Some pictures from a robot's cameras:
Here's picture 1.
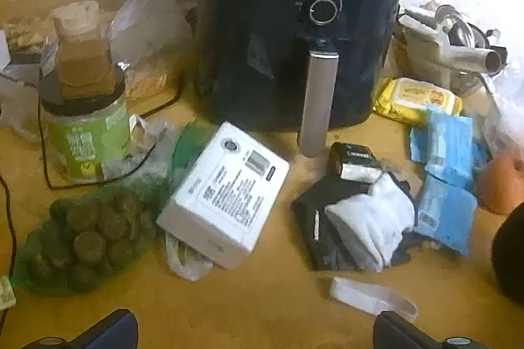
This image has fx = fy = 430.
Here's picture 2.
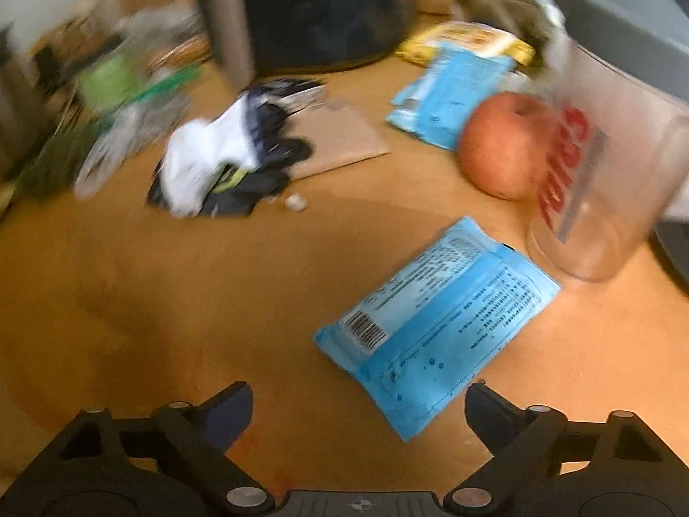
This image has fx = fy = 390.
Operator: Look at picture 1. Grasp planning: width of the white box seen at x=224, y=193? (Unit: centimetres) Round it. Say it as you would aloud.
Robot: Eight centimetres
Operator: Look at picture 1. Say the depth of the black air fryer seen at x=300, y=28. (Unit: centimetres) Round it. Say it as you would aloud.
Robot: Forty-three centimetres
